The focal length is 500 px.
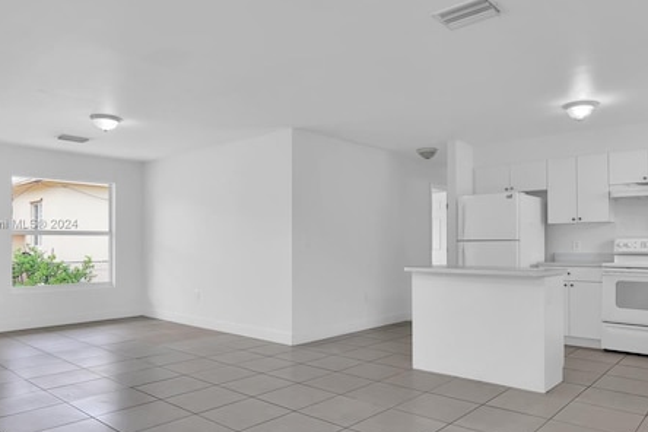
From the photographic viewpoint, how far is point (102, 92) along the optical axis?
4.51m

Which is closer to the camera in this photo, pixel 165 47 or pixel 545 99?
pixel 165 47

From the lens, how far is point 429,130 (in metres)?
5.80

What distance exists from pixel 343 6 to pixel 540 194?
4.40m

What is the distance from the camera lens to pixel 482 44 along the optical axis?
3295mm

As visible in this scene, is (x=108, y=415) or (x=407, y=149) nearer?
(x=108, y=415)

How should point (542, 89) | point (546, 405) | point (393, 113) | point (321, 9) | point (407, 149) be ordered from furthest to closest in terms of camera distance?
point (407, 149), point (393, 113), point (542, 89), point (546, 405), point (321, 9)

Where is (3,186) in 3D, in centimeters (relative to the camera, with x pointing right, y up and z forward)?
(-424, 39, 695)

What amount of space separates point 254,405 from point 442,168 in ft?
18.7

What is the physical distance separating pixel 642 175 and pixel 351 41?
378 cm

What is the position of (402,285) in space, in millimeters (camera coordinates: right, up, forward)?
(1174, -1034, 7333)

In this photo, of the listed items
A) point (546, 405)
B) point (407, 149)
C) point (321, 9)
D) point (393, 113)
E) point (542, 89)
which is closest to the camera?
point (321, 9)

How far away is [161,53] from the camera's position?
356 cm

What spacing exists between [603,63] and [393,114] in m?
2.06

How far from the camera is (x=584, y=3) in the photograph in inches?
106

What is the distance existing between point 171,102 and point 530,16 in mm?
3280

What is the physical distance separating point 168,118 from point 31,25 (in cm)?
226

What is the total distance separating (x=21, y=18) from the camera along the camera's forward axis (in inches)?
121

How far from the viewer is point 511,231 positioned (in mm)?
5512

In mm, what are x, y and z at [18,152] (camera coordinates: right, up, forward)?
(-4140, 859, 7105)

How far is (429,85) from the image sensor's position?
4.16 metres

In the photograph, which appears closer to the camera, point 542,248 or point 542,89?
point 542,89

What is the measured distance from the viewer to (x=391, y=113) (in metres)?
5.07
